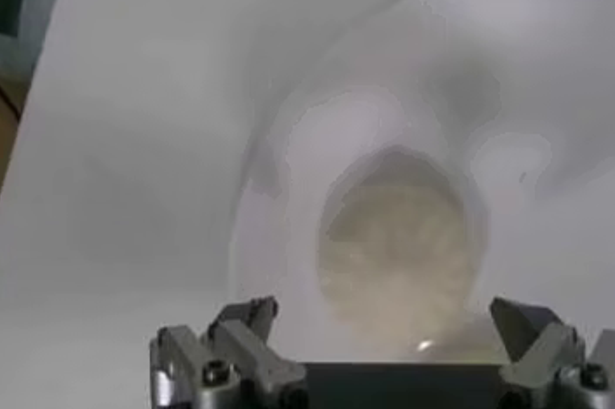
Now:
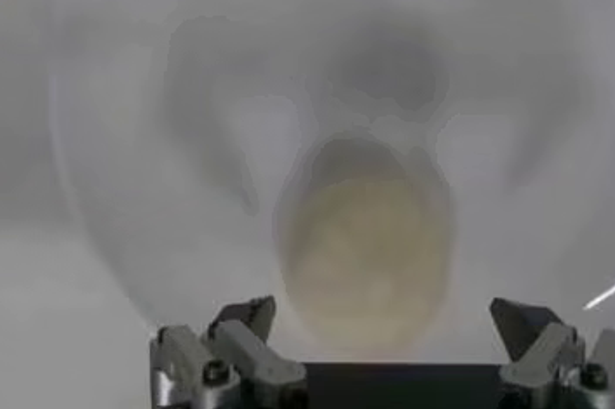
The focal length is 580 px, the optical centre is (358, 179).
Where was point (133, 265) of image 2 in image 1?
hidden
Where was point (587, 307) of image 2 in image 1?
out of view
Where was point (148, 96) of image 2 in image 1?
[311, 251]
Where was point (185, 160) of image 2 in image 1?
[331, 310]
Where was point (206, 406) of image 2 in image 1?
on the gripper
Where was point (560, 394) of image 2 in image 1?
on the gripper
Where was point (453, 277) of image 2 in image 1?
out of view
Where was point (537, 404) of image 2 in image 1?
on the gripper
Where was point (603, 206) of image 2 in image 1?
out of view
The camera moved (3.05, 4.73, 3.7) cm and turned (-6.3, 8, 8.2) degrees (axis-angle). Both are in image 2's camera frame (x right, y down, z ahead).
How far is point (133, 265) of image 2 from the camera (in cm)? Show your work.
Same point in image 1: hidden, so can't triangulate
Depth: about 25.4 cm
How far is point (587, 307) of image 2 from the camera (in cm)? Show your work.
Same point in image 1: out of view, so can't triangulate
Depth: about 30.7 cm
